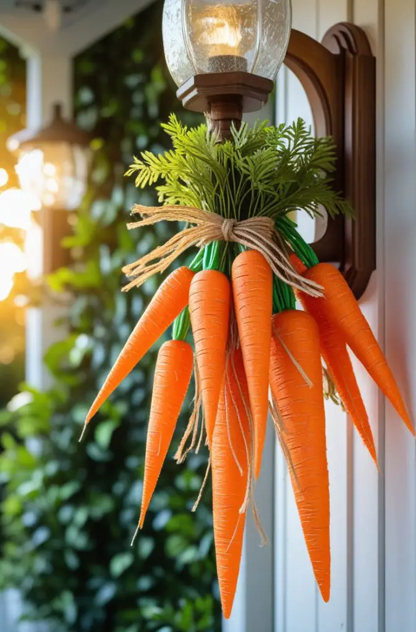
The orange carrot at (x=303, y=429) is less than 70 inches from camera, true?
Yes.

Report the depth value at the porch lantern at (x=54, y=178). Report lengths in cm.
224.9 centimetres.

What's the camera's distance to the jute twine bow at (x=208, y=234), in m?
1.206 metres.

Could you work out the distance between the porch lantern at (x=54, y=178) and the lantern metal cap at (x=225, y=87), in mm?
1148 millimetres.

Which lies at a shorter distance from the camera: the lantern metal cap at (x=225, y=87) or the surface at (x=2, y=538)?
The lantern metal cap at (x=225, y=87).

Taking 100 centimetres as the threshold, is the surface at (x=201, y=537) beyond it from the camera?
Yes.

